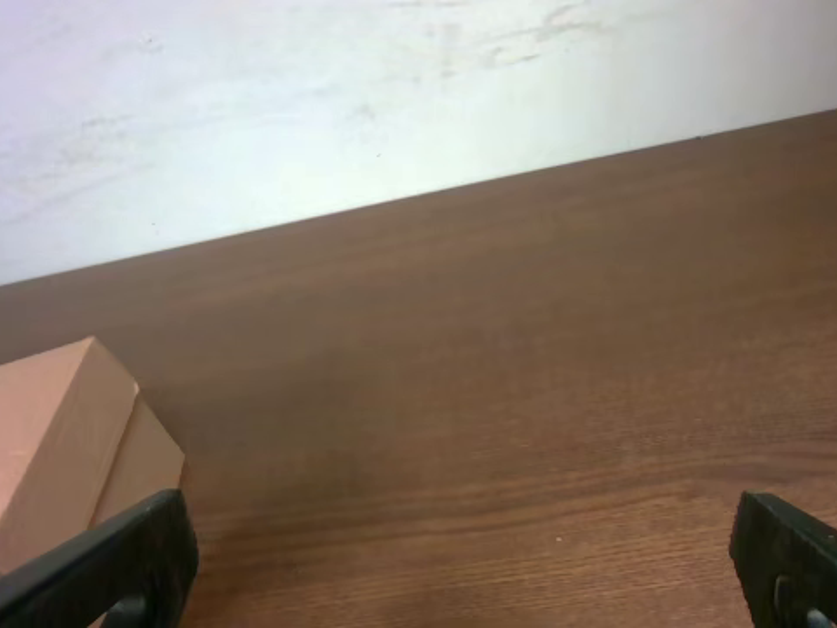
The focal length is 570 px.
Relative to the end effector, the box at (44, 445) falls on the left.
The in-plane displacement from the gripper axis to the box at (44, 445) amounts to 0.179 m to the left and 0.078 m down.
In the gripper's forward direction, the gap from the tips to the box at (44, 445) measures 0.118 m.
